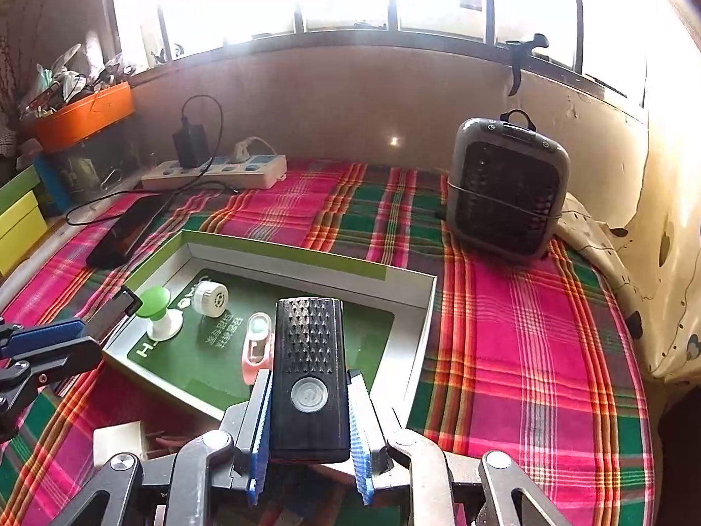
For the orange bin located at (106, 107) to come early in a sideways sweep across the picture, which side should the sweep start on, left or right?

left

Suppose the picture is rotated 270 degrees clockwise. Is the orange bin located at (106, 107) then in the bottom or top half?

bottom

